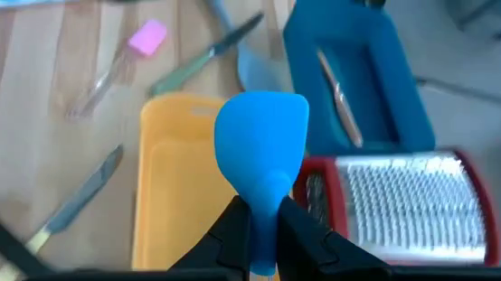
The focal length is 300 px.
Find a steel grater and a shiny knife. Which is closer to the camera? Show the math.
Steel grater: at (414, 210), depth ≈ 31.2 cm
Shiny knife: at (169, 84), depth ≈ 36.3 cm
Comparison: 31.2 < 36.3
Answer: steel grater
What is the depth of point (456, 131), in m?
2.063
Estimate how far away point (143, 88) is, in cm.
35.4
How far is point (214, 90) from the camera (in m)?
0.392
